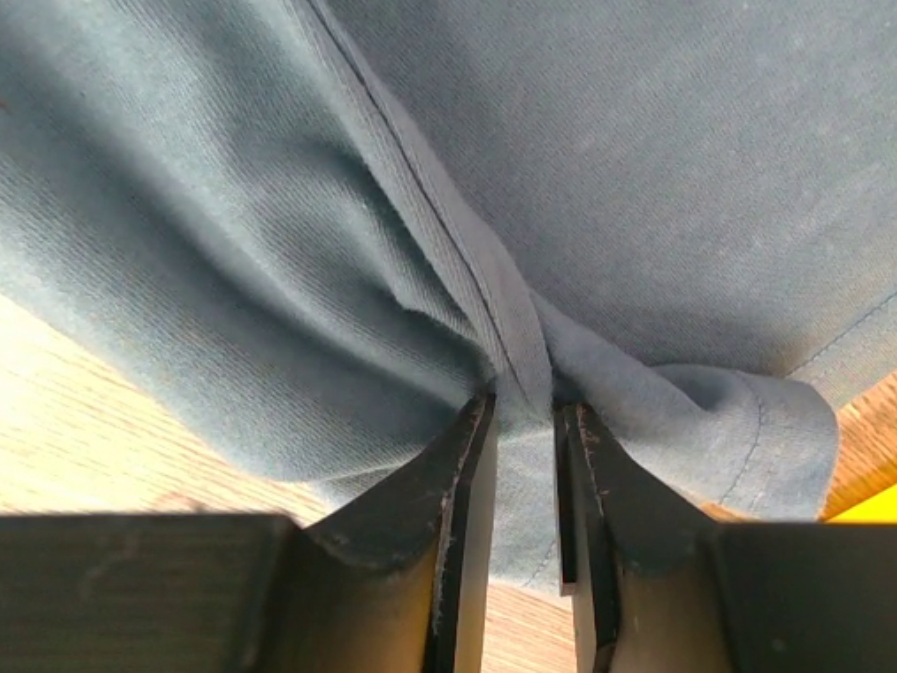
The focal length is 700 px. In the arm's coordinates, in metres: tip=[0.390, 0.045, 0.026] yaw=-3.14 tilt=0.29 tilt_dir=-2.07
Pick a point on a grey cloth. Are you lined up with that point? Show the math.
Grey cloth: pixel (338, 169)
Where the gripper would land: (525, 405)
Error right in the picture ≈ -0.032 m
Error up in the picture ≈ 0.054 m
Picture right, in the arm's axes = (cos(yaw), sin(yaw)) = (cos(-3.14), sin(-3.14)) = (-1.000, -0.002)
Picture up, in the arm's axes = (-sin(yaw), cos(yaw)) = (0.002, -1.000)
Move = error right × picture right + error up × picture up = -0.032 × (-1.000, -0.002) + 0.054 × (0.002, -1.000) = (0.032, -0.054) m
Target = tip + move = (0.390, 0.045) + (0.032, -0.054) = (0.422, -0.009) m
Length of the move = √(0.032² + (-0.054)²) = 0.063 m
Lined up (within 0.02 m)? 0.063 ≥ 0.02, so no
